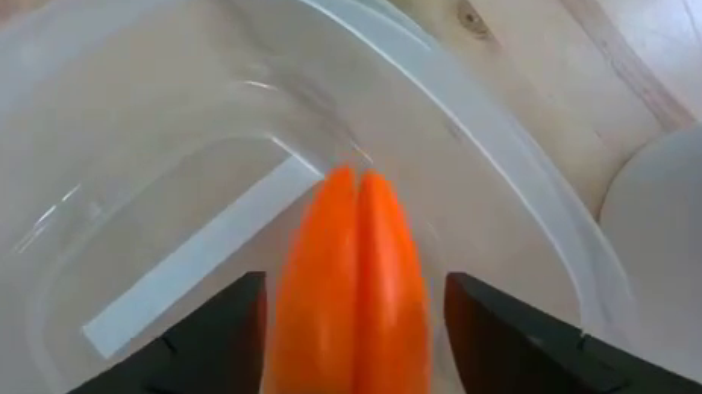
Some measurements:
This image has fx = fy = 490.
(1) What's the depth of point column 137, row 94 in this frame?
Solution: 16.3 cm
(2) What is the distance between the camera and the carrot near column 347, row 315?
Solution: 10.8 cm
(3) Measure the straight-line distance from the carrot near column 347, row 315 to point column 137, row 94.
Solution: 10.9 cm
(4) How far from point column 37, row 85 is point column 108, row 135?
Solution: 3.0 cm
